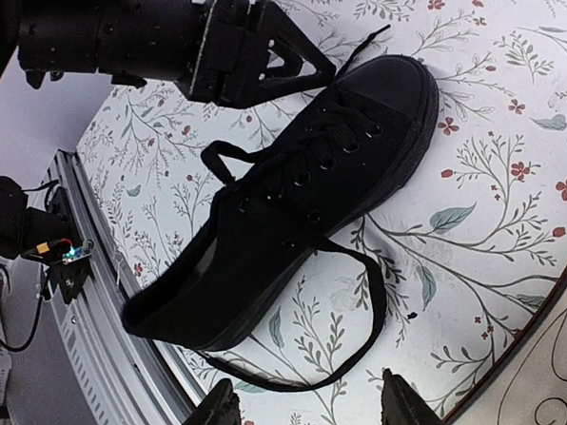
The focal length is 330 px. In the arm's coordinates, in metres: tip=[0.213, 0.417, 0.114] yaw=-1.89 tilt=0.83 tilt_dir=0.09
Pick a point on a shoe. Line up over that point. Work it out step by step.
Shoe: pixel (356, 144)
Going straight down, the gripper lands at: (379, 357)
Offset right in the image ≈ 0.006 m, after correcting for the viewing angle (in raw pixels, the point is left of the landing spot)
Offset up in the image ≈ 0.119 m
Image right, in the arm's axes = (cos(yaw), sin(yaw)) = (cos(-1.89), sin(-1.89)) = (-0.314, -0.949)
Image up, in the arm's axes = (-sin(yaw), cos(yaw)) = (0.949, -0.314)
Move = offset right × image right + offset up × image up = 0.006 × (-0.314, -0.949) + 0.119 × (0.949, -0.314) = (0.111, -0.043) m
Goal = tip + move = (0.213, 0.417) + (0.111, -0.043) = (0.324, 0.374) m
Length of the move = √(0.111² + (-0.043)²) = 0.119 m
Lined up to begin with (within 0.02 m)? 0.119 ≥ 0.02, so no
